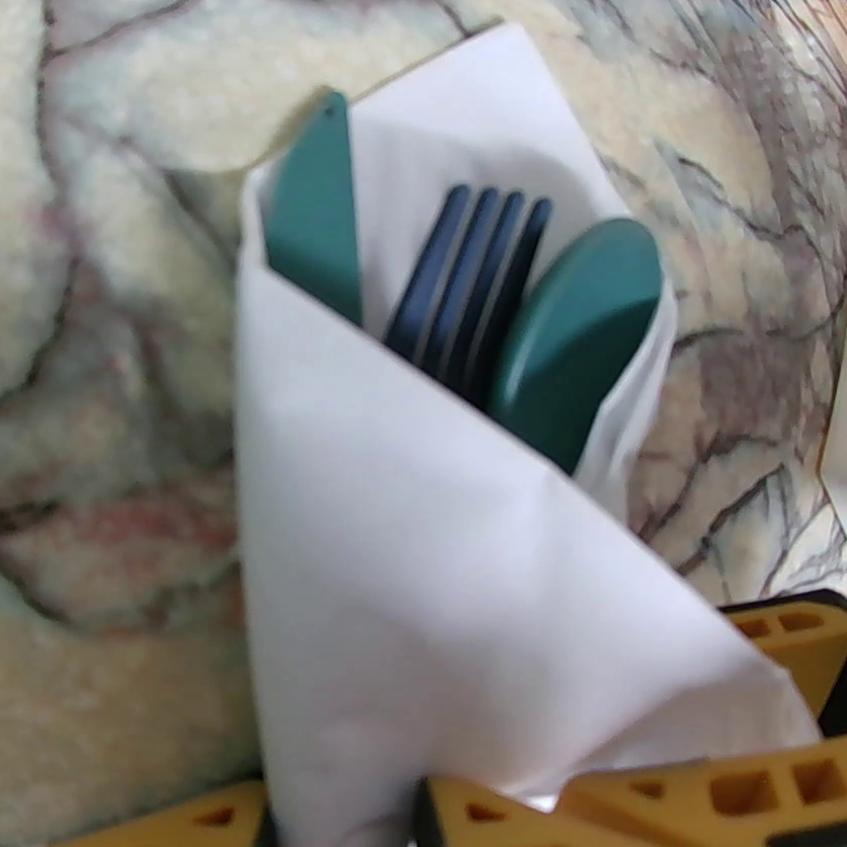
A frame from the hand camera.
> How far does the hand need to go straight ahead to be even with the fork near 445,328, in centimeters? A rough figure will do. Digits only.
3
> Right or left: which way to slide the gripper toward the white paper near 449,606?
right
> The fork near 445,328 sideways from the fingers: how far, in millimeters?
right by 19
